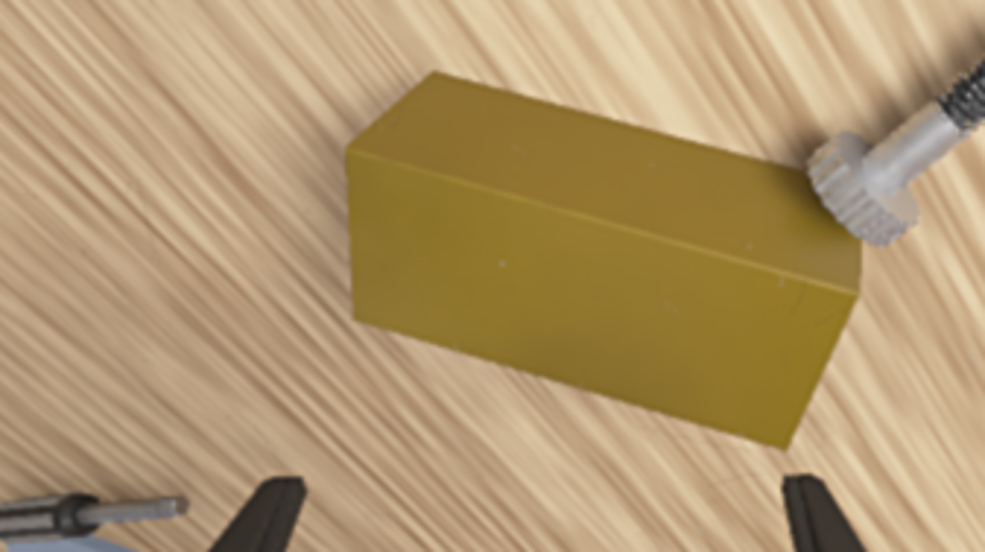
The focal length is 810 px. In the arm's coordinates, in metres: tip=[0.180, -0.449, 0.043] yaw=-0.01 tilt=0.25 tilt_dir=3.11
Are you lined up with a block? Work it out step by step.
Block: pixel (600, 255)
Where the gripper would land: (629, 274)
Gap right in the image: about -0.007 m
Gap up in the image: about 0.004 m
Image right, in the arm's axes = (cos(yaw), sin(yaw)) = (cos(-0.01), sin(-0.01)) = (1.000, -0.010)
Image up, in the arm's axes = (-sin(yaw), cos(yaw)) = (0.010, 1.000)
Move = gap right * image right + gap up * image up = -0.007 * (1.000, -0.010) + 0.004 * (0.010, 1.000) = (-0.007, 0.004) m
Target = tip + move = (0.180, -0.449) + (-0.007, 0.004) = (0.173, -0.445) m
Length of the move = sqrt((-0.007)^2 + 0.004^2) = 0.008 m
Lined up (within 0.02 m)? 0.008 < 0.02, so yes
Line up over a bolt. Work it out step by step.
Bolt: pixel (936, 129)
Where the gripper would land: (629, 274)
Gap right in the image: about 0.061 m
Gap up in the image: about 0.029 m
Image right, in the arm's axes = (cos(yaw), sin(yaw)) = (cos(-0.01), sin(-0.01)) = (1.000, -0.010)
Image up, in the arm's axes = (-sin(yaw), cos(yaw)) = (0.010, 1.000)
Move = gap right * image right + gap up * image up = 0.061 * (1.000, -0.010) + 0.029 * (0.010, 1.000) = (0.061, 0.028) m
Target = tip + move = (0.180, -0.449) + (0.061, 0.028) = (0.241, -0.421) m
Length of the move = sqrt(0.061^2 + 0.028^2) = 0.067 m
Lined up to begin with (within 0.02 m)? 0.067 >= 0.02, so no
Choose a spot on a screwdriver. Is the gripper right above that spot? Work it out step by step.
Screwdriver: pixel (74, 515)
Where the gripper would land: (629, 274)
Gap right in the image: about -0.280 m
Gap up in the image: about -0.212 m
Image right, in the arm's axes = (cos(yaw), sin(yaw)) = (cos(-0.01), sin(-0.01)) = (1.000, -0.010)
Image up, in the arm's axes = (-sin(yaw), cos(yaw)) = (0.010, 1.000)
Move = gap right * image right + gap up * image up = -0.280 * (1.000, -0.010) + (-0.212) * (0.010, 1.000) = (-0.282, -0.209) m
Target = tip + move = (0.180, -0.449) + (-0.282, -0.209) = (-0.102, -0.658) m
Length of the move = sqrt((-0.282)^2 + (-0.209)^2) = 0.351 m
Lined up (within 0.02 m)? 0.351 >= 0.02, so no
